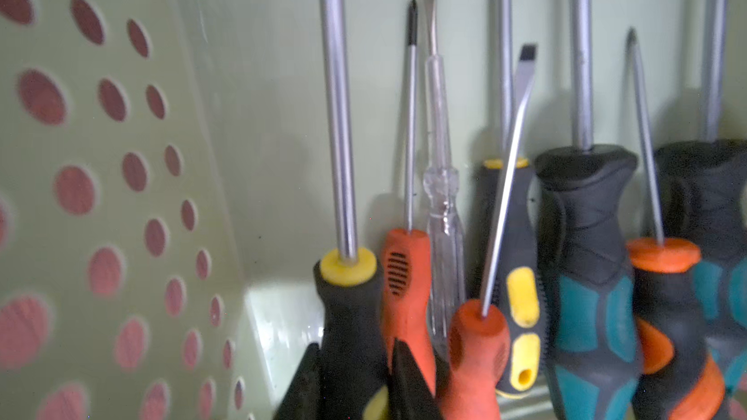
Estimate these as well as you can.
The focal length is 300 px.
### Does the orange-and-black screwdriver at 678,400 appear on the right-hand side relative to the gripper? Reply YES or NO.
YES

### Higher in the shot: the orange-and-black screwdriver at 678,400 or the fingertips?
the fingertips

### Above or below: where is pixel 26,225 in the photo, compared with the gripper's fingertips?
above

